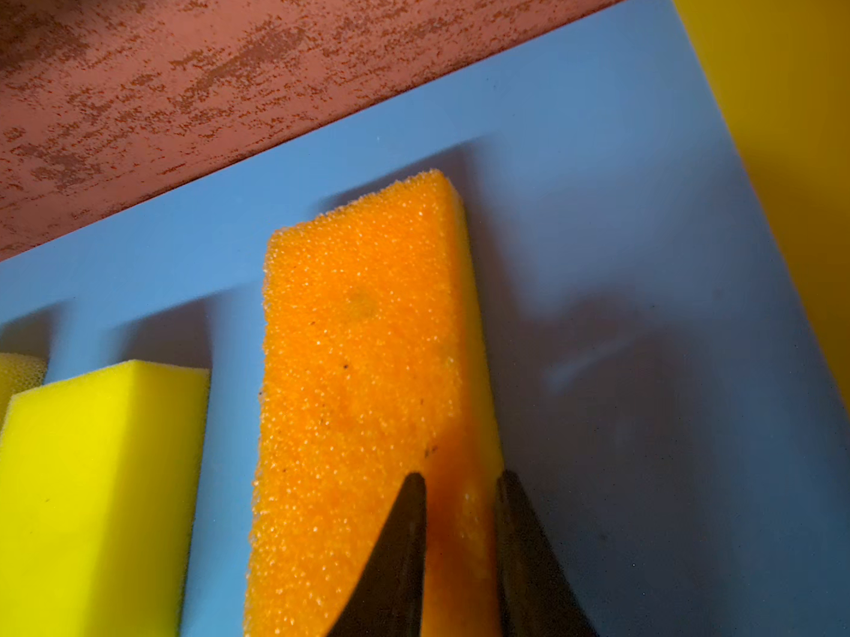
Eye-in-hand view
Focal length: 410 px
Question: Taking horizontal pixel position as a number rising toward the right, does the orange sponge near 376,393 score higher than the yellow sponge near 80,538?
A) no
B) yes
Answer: B

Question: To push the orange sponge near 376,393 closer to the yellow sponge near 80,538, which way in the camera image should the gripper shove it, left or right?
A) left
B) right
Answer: A

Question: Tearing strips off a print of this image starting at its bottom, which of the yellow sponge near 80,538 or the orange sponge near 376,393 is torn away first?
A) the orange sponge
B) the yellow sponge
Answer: B

